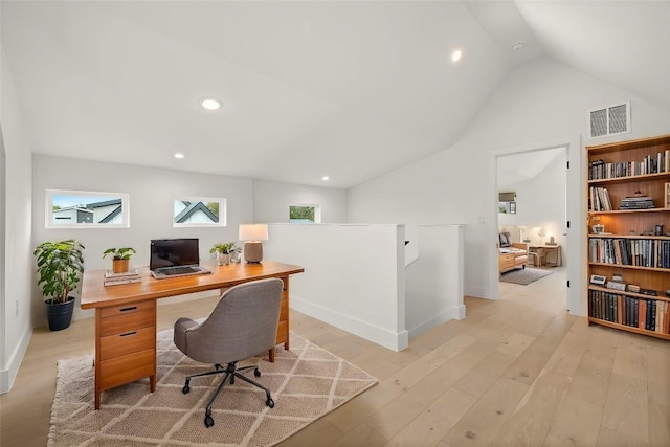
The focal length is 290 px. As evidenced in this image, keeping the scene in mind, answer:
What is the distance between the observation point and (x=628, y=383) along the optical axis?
209 centimetres

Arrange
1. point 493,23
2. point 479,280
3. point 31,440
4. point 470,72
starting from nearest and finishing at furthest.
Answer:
point 31,440, point 493,23, point 470,72, point 479,280

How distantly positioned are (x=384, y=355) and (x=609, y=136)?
364 centimetres

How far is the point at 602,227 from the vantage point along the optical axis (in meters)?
3.28

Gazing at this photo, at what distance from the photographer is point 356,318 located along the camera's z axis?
10.1ft

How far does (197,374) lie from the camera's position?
2094 mm

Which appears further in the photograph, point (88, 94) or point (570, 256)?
point (570, 256)

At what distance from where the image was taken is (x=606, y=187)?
3344 mm

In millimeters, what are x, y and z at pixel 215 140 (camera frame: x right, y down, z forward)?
(-1466, -1012, 3496)

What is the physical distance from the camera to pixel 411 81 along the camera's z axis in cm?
317

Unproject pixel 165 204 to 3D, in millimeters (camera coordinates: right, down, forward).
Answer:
(-2456, -274, 4152)

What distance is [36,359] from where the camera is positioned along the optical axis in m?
2.50

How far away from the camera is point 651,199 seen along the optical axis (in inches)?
116

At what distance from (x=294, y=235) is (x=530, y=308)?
3.37 m

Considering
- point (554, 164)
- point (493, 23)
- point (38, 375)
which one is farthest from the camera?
point (554, 164)

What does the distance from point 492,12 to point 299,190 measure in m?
3.99

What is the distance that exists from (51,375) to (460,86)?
198 inches

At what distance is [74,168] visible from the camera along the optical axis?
11.5 feet

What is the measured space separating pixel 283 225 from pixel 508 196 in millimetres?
7538

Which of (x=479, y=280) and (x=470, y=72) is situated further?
(x=479, y=280)

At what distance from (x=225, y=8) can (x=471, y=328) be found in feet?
12.2

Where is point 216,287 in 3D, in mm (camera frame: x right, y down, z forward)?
(-841, 452, 2023)

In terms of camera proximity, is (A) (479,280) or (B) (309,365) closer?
(B) (309,365)
